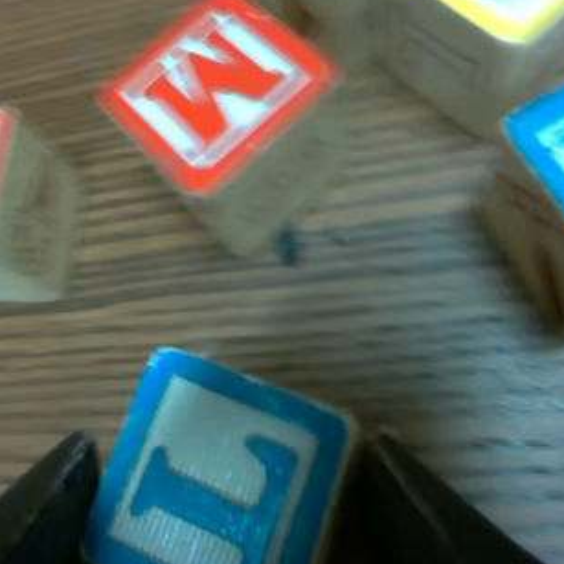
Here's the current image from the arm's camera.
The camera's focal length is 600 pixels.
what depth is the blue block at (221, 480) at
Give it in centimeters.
Roughly 7.8 centimeters.

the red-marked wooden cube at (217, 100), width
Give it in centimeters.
I'd say 4.1 centimeters.

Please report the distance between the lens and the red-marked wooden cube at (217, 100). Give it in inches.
Its depth is about 3.7 inches.

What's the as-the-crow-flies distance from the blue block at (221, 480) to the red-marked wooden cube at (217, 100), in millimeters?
roughly 56 millimeters

